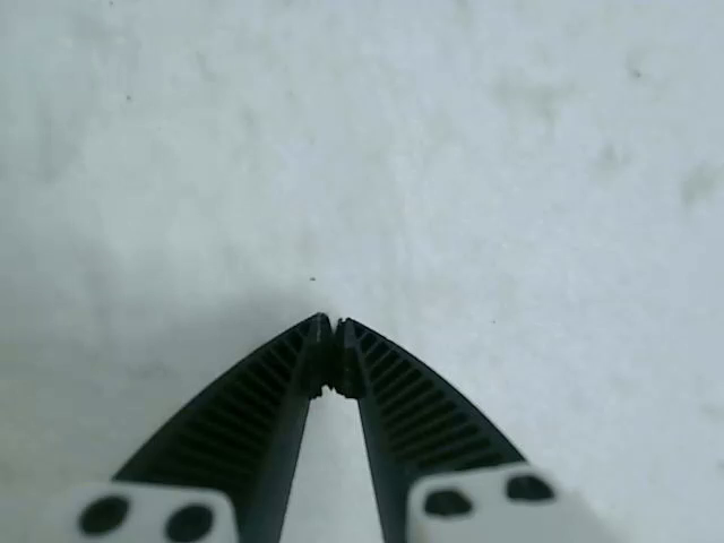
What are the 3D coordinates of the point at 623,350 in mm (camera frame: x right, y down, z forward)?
(76, 25, 147)

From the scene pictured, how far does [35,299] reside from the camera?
0.120m

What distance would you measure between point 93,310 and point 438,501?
91 millimetres

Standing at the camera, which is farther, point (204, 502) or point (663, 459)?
point (663, 459)

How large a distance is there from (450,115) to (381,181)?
1.04 inches

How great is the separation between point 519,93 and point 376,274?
0.211 feet

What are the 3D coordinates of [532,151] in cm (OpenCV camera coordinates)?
(4.9, -3.1, 14.3)

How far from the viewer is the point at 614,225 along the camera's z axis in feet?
0.482

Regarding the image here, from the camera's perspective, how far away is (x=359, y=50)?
13.5 centimetres

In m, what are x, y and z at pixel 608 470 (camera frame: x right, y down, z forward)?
(0.071, 0.058, 0.145)

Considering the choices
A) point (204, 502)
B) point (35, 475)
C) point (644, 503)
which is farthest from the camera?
point (644, 503)

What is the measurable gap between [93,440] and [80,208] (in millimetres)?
55

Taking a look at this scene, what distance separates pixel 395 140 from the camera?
0.136 meters

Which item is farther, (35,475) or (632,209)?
(632,209)

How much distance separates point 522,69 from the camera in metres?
0.143

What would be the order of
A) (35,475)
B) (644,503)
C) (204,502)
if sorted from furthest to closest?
(644,503) > (35,475) > (204,502)

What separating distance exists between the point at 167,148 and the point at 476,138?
80 millimetres

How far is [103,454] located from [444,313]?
0.090 meters

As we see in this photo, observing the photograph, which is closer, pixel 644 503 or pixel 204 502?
pixel 204 502

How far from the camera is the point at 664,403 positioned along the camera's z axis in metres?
0.149

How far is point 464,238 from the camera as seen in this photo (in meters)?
0.139

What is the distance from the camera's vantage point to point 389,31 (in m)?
0.136

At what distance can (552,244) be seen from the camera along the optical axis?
0.143m
